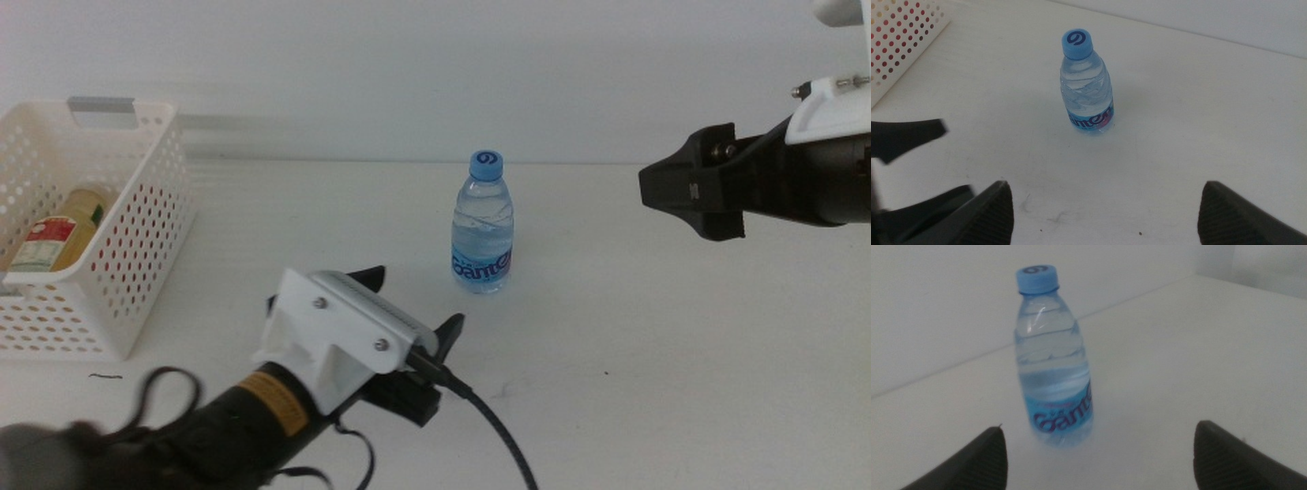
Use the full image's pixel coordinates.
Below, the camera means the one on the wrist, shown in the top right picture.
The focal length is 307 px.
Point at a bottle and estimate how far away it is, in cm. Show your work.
Location: (1087, 84)
Edge pixels: (1061, 86), (1108, 74)
Size in pixels = sqrt((1108 - 1061)^2 + (86 - 74)^2) = 49 px
Physical size: about 5.9 cm
Depth = focal length * physical size / size in pixels = 307 * 5.9 / 49 = 37.0 cm
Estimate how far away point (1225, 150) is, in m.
0.412
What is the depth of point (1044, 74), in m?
0.509
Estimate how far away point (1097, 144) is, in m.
0.434
